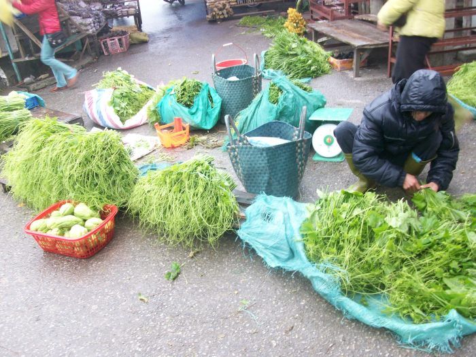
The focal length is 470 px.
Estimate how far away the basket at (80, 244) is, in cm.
271.1
